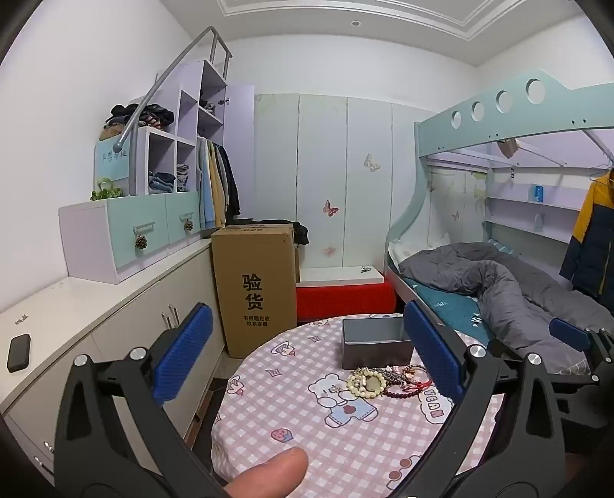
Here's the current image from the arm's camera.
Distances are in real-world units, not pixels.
The spot at (285, 64) from the spot at (385, 246), distance? Answer: 6.0 feet
What's the camera's distance to the spot at (385, 246)? Answer: 6.5 feet
camera to the spot at (191, 353) distance pls Answer: 0.3 feet
From where this photo was taken, how far away is the spot at (350, 241)? Answer: 6.4 feet
